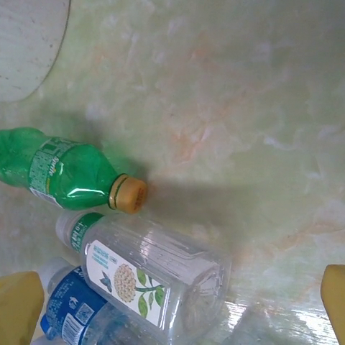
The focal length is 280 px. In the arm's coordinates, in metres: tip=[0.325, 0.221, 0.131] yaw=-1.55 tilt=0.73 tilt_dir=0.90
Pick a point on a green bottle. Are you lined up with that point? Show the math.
Green bottle: pixel (59, 169)
Where the gripper would land, going straight down: (278, 225)
Offset right in the image ≈ -0.158 m
Offset up in the image ≈ 0.042 m
Image right, in the arm's axes = (cos(yaw), sin(yaw)) = (cos(-1.55), sin(-1.55)) = (0.021, -1.000)
Image up, in the arm's axes = (-sin(yaw), cos(yaw)) = (1.000, 0.021)
Move = offset right · image right + offset up · image up = -0.158 · (0.021, -1.000) + 0.042 · (1.000, 0.021) = (0.039, 0.159) m
Goal = tip + move = (0.325, 0.221) + (0.039, 0.159) = (0.364, 0.380) m
Length of the move = √(0.039² + 0.159²) = 0.164 m
Lined up (within 0.02 m)? 0.164 ≥ 0.02, so no
